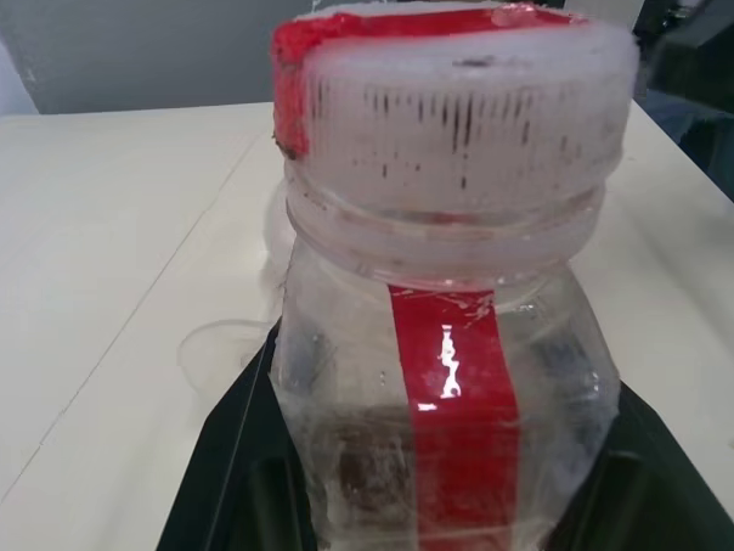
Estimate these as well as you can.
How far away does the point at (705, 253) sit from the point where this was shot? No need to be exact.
0.28 meters
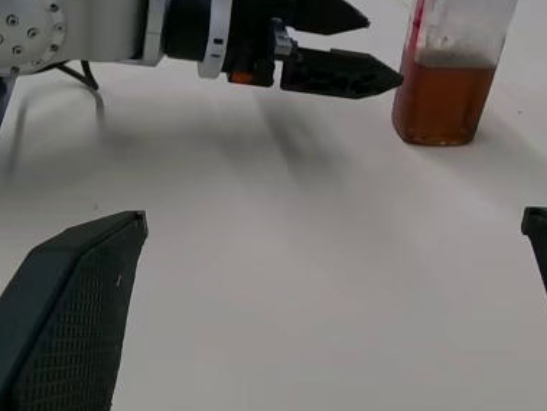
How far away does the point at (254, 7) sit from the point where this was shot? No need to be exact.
0.32 meters
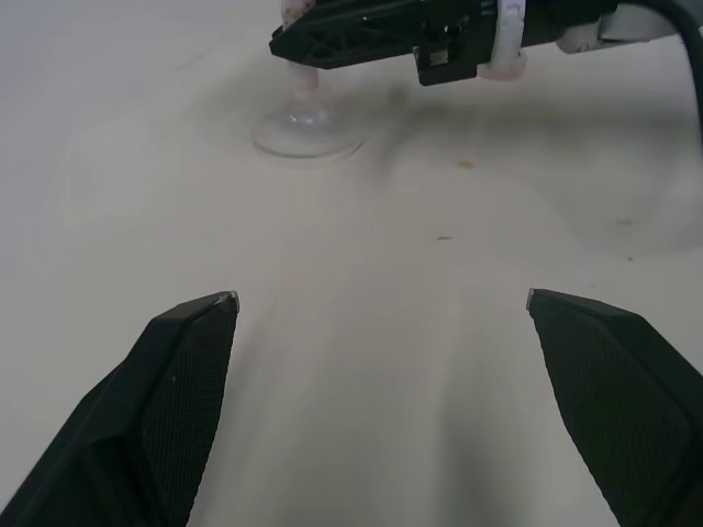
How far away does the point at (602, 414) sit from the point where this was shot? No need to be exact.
0.07 meters
